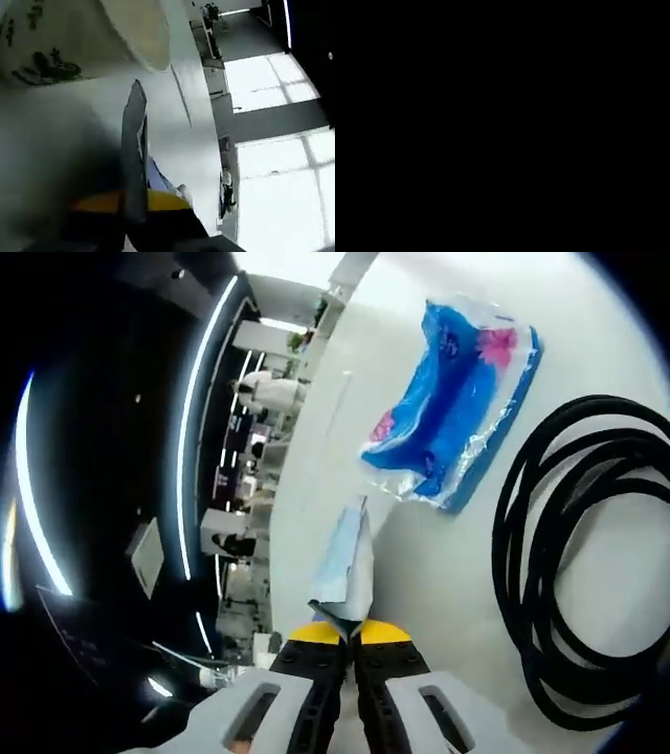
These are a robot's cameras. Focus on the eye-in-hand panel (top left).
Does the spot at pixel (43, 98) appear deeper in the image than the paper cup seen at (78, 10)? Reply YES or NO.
YES
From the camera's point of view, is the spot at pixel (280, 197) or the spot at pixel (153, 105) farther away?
The spot at pixel (280, 197)
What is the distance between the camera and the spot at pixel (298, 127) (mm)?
2714 millimeters
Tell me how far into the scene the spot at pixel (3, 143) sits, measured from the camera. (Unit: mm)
80 millimeters
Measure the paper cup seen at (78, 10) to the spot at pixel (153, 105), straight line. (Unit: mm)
250 millimeters
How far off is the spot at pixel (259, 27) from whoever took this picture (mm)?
5183 millimeters
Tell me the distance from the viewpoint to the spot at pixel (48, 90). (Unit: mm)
113 millimeters
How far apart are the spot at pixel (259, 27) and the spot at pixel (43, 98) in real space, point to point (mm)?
6557 millimeters
